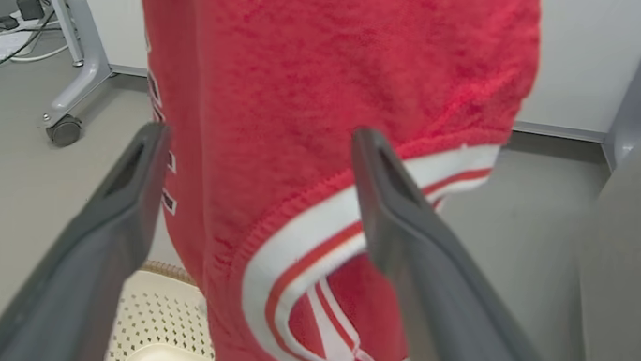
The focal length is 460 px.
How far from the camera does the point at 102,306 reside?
0.07 meters

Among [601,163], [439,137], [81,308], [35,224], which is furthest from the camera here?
[601,163]

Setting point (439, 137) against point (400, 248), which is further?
point (439, 137)

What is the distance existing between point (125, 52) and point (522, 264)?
0.78 m

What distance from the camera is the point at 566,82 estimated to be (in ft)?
2.27

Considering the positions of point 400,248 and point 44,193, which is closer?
point 400,248

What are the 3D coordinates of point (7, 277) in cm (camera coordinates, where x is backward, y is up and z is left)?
(-63.5, -14.5, 45.7)

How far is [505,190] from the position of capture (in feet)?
2.51

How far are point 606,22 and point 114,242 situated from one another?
711mm

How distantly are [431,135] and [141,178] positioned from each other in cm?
8.1

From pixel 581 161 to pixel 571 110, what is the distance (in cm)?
12.0

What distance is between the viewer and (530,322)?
616mm

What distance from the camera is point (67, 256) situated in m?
0.07

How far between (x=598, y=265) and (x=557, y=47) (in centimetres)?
32.8

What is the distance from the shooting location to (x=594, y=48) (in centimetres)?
64.4

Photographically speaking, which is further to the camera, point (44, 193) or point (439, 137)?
point (44, 193)

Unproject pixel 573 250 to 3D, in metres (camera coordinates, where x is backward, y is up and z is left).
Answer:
(-0.687, -0.094, -0.345)

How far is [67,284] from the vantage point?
0.210ft

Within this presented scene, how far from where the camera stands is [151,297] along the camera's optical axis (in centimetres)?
50.5

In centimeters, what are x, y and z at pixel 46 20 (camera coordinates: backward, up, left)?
(-116.3, 44.9, 77.8)

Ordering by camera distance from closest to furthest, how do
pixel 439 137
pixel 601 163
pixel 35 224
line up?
pixel 439 137
pixel 35 224
pixel 601 163

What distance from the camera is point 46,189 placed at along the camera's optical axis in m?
0.75

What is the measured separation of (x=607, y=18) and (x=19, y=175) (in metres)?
0.96
